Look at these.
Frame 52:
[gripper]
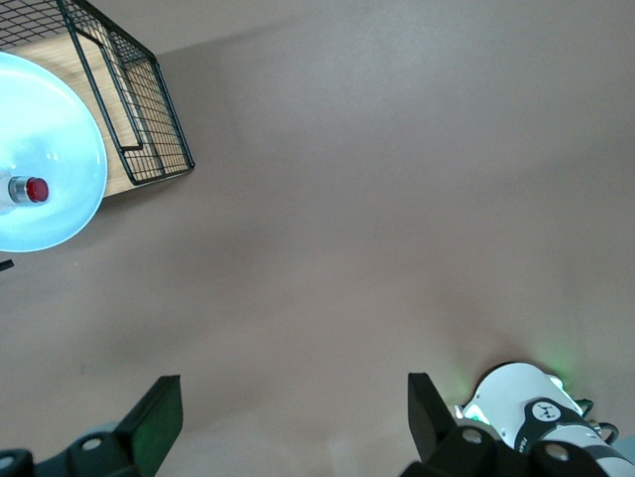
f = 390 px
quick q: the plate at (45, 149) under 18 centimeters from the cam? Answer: No.
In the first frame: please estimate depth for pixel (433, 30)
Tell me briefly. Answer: About 53.6 centimeters from the camera.
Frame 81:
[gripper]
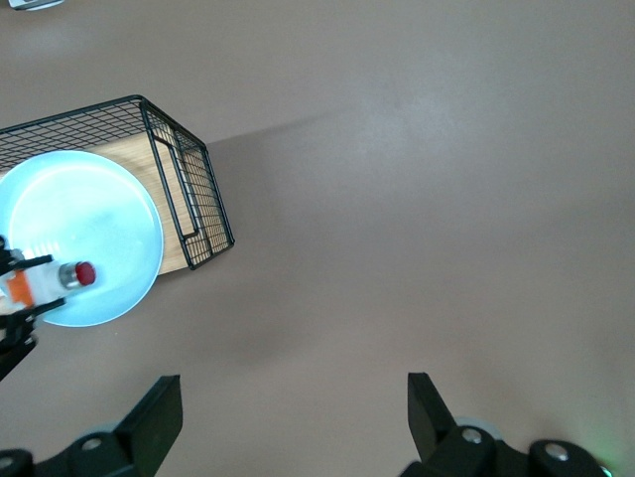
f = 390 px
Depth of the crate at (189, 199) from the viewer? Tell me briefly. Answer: Around 39.3 centimeters.
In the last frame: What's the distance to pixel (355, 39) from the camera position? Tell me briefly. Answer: Roughly 56.6 centimeters.
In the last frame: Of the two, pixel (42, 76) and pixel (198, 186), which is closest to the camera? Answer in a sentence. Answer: Pixel (198, 186) is closest.
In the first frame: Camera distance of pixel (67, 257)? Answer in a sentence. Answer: I'd estimate 56.4 centimeters.
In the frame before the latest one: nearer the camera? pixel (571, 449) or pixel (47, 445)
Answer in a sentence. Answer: That's pixel (571, 449).
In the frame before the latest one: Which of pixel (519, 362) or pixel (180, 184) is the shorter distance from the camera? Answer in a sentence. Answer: The nearer one is pixel (180, 184).
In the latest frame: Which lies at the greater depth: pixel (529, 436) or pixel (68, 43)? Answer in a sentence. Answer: Pixel (529, 436) is further.
